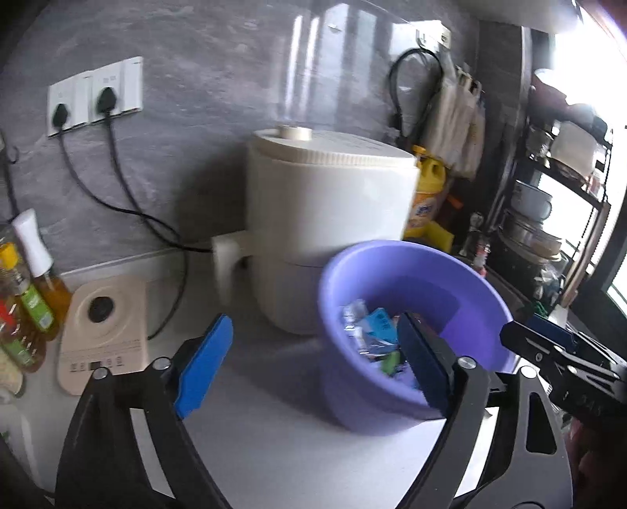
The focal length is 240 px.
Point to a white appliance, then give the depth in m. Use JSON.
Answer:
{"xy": [329, 219], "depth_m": 0.231}

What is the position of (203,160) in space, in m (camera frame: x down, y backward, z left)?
(-0.147, -0.343, 0.176)

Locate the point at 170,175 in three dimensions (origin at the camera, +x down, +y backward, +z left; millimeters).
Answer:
(-122, -325, 229)

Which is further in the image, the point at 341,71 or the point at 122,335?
the point at 341,71

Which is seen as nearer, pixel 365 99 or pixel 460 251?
pixel 365 99

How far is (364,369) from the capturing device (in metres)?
0.131

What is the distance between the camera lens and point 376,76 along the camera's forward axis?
1.271ft

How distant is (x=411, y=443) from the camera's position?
206 mm

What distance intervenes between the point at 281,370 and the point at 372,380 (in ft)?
0.646

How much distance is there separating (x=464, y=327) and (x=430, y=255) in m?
0.099

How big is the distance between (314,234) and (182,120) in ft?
0.903

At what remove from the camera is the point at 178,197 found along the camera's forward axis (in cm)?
35.2

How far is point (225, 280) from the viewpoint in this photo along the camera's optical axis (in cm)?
31.5

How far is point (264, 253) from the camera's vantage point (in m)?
0.284

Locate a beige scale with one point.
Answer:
(104, 328)

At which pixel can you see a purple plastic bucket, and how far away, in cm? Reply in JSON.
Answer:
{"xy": [461, 286], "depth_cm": 24.2}

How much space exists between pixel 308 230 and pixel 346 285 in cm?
6.7

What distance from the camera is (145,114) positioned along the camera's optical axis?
9.82 inches

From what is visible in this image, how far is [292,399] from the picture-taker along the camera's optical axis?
0.255m

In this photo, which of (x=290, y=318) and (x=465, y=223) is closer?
(x=290, y=318)
